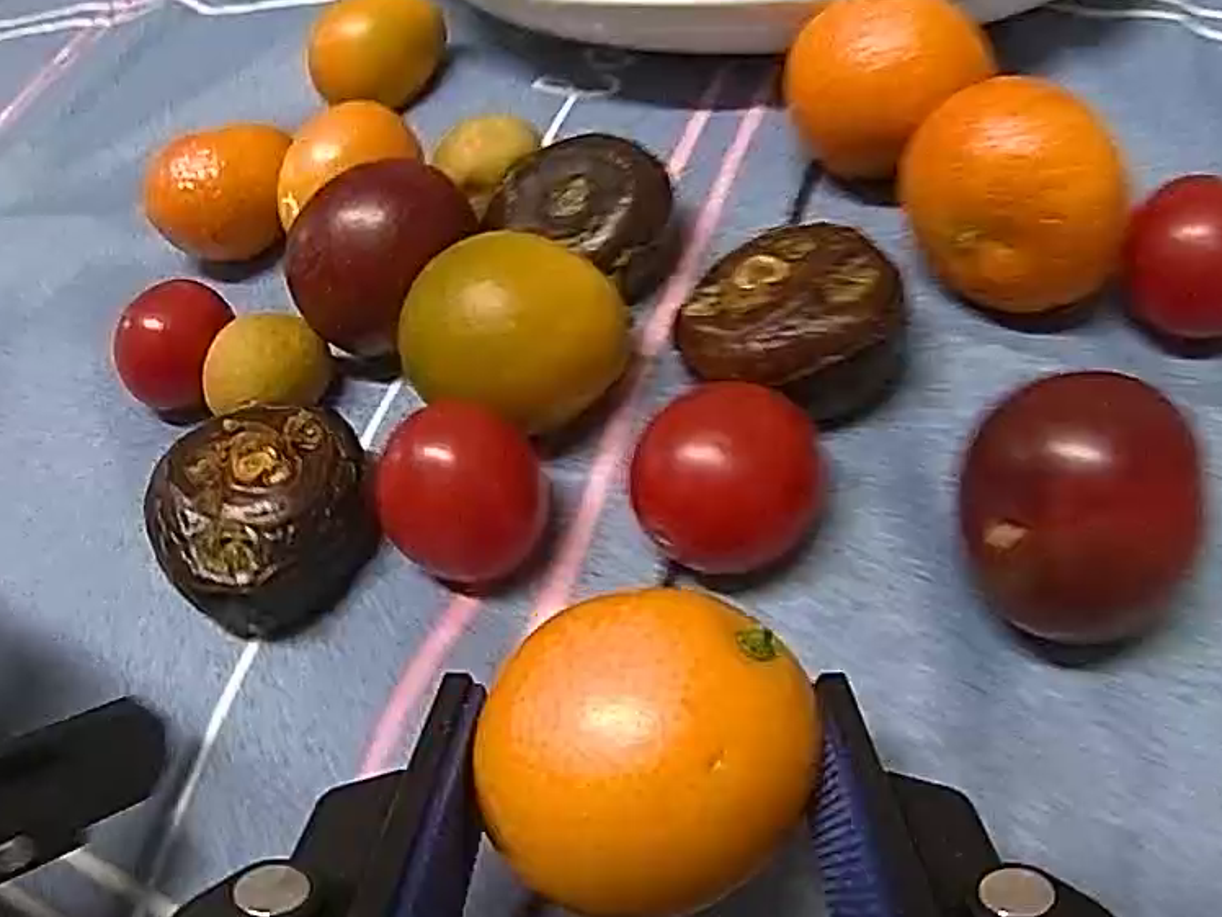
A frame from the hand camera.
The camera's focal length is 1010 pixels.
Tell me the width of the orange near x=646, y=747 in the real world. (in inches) about 1.5 in
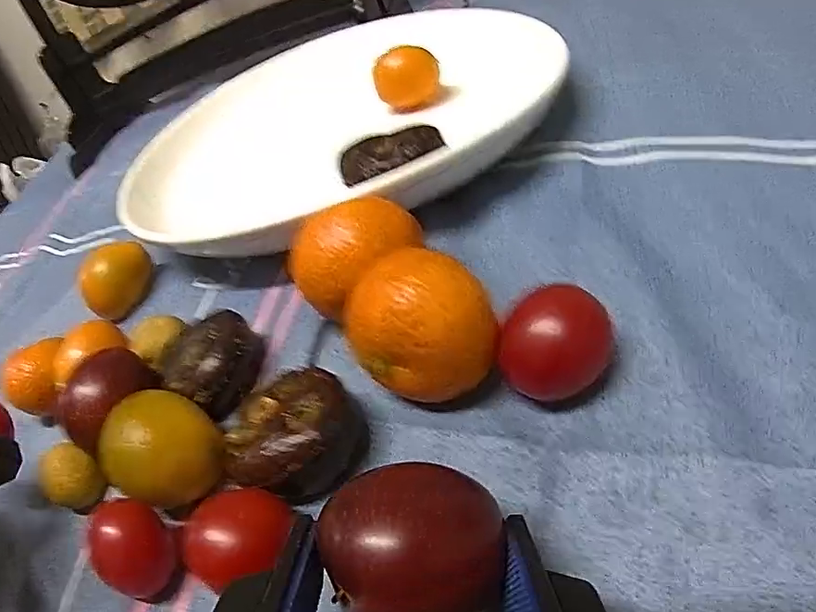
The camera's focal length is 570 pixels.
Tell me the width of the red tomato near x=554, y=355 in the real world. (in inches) about 1.1 in
